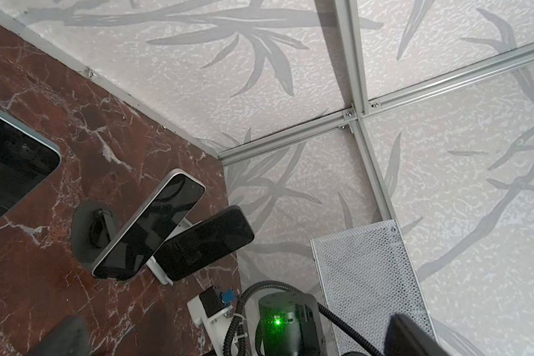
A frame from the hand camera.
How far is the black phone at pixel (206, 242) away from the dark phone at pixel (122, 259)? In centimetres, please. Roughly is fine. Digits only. 15
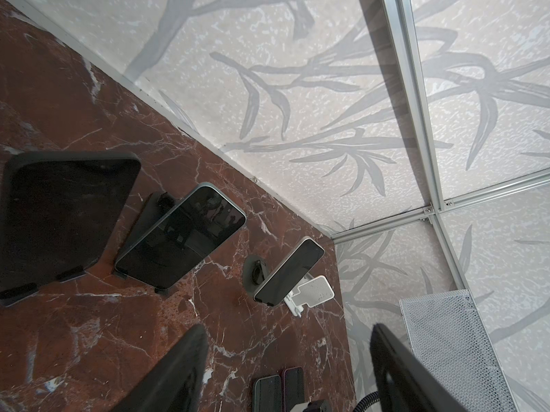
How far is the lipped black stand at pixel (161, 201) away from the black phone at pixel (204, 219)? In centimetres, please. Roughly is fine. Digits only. 13
